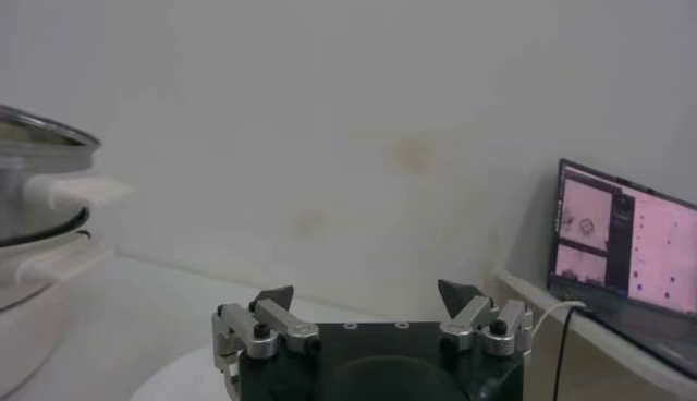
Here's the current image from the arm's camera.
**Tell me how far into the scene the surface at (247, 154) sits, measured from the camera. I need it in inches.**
25.1 inches

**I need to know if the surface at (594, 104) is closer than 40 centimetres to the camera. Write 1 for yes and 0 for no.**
0

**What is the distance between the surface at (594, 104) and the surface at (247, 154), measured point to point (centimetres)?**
69.0 centimetres

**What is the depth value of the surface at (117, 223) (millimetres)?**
622 millimetres

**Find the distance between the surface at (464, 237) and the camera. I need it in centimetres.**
72.4 centimetres

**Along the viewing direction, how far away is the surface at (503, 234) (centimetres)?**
73.5 centimetres

